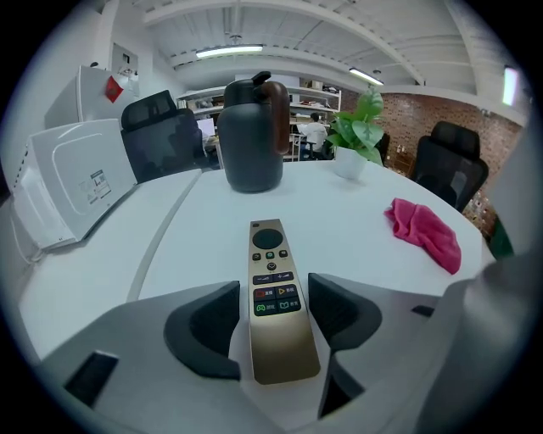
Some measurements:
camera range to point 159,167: 22.8 inches
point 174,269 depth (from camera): 4.9 inches
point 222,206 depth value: 9.0 inches
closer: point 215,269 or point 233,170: point 215,269
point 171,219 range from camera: 7.9 inches
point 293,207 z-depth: 8.8 inches
